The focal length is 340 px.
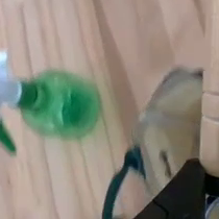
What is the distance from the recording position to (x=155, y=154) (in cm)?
30.0

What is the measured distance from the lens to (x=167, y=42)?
1.458 feet

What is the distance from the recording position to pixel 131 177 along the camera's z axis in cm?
43.4

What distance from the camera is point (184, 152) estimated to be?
13.39 inches

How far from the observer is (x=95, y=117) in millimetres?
467

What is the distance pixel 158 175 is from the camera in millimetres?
288

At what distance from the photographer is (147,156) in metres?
0.288

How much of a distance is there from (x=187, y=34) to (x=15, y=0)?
0.282m

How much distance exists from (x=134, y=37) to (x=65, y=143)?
0.560ft

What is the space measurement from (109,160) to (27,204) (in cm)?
13.3

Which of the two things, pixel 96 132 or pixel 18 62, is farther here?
pixel 18 62

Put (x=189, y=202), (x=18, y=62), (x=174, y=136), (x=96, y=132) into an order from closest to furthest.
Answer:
(x=189, y=202), (x=174, y=136), (x=96, y=132), (x=18, y=62)

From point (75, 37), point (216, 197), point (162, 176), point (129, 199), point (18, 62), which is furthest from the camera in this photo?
point (18, 62)

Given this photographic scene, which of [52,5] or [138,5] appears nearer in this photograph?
[138,5]

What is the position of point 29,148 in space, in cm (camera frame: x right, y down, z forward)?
(-10.6, 5.5, 51.1)

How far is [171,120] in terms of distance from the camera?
32.5 centimetres

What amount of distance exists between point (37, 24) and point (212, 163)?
48.9 cm

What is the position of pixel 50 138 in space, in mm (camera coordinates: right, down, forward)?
(-77, 40, 499)

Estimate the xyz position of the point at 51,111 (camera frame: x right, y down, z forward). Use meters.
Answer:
(-0.063, 0.002, 0.420)

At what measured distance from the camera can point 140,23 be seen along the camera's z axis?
467 millimetres

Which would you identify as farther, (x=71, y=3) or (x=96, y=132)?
(x=71, y=3)

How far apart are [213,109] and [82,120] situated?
0.366m

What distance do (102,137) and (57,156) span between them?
0.071 m
